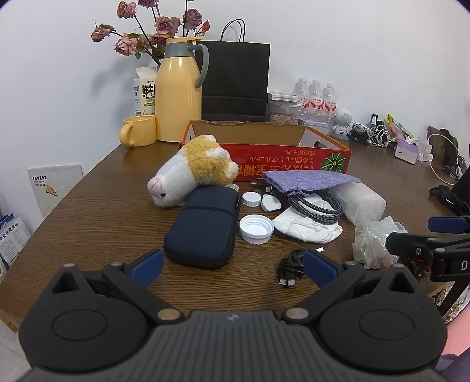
Estimate the real-world distance between the cardboard box located at <258, 146> and the navy fabric zip case located at <199, 239>. Measure in millimetres. Leave out the unit.
203
Can you estimate how wide the navy fabric zip case located at <199, 239> actually is in millimetres? Leave out the unit.
69
Need the farther of the yellow jug located at <178, 92> and the navy fabric zip case located at <199, 239> from the camera.
yellow jug
If I'm looking through this camera, how far away is the cardboard box located at <258, 146> in millimetres? Leave out the unit.
359
